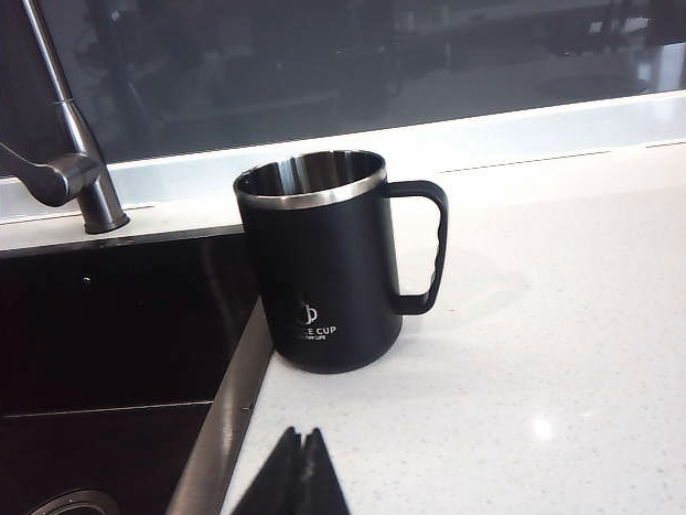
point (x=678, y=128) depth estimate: 0.567 m
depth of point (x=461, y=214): 0.475 m
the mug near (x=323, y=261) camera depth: 0.251 m
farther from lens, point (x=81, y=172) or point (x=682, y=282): Point (x=81, y=172)
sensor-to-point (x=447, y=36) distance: 0.553 m
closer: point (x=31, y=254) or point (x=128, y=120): Point (x=31, y=254)
